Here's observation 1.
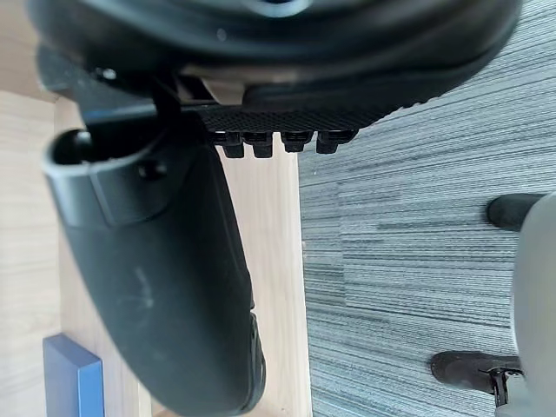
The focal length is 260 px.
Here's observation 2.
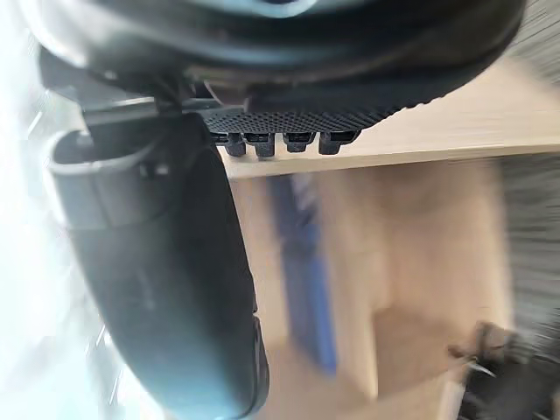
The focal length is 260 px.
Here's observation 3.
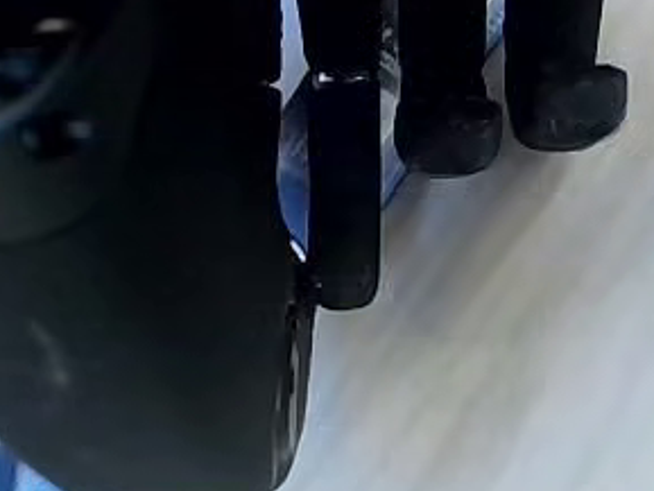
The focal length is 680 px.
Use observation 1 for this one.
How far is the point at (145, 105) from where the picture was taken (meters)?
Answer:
0.048 m
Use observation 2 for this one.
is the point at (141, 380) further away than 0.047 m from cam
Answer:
yes
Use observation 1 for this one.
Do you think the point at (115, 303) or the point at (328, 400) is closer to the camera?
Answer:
the point at (115, 303)
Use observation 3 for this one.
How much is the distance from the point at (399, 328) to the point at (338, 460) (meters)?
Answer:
0.027 m
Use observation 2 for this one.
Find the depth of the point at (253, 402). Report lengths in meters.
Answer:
0.083 m
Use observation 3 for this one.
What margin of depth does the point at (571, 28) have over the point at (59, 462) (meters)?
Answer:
0.042 m
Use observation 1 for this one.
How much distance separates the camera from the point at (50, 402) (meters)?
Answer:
0.497 m
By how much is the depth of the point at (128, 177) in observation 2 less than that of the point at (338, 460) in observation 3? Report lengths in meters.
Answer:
0.093 m
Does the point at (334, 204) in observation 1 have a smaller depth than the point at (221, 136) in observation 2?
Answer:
no
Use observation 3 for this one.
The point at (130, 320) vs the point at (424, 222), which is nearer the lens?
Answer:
the point at (130, 320)
